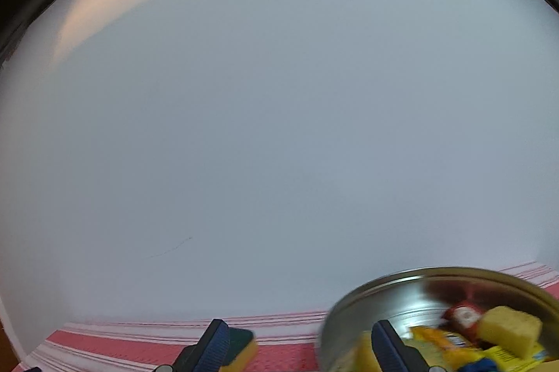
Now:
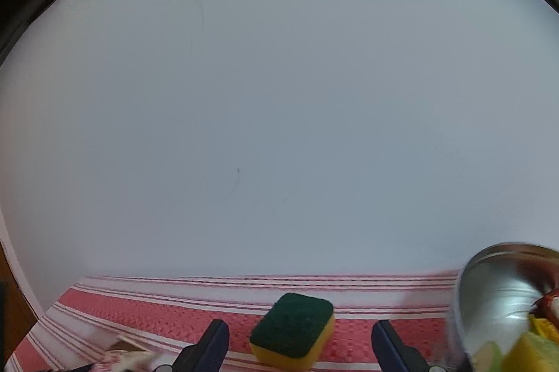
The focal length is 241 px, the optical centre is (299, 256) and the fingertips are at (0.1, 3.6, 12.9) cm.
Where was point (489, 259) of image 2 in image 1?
[390, 286]
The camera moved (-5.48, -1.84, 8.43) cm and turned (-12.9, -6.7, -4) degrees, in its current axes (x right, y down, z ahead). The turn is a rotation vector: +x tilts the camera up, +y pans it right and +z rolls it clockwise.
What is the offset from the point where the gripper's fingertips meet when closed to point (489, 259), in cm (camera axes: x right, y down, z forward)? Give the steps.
Same point in image 1: (390, 286)
Lens distortion: too large to triangulate
Estimated depth ≈ 19.0 cm
Right of the camera ≈ 19.6 cm
Down from the camera ≈ 0.3 cm
Offset = (right, down, depth) − fingertips = (19.6, 0.3, 19.0) − (0.1, 3.6, 12.9) = (19.5, -3.3, 6.1) cm
Between the fingers? no
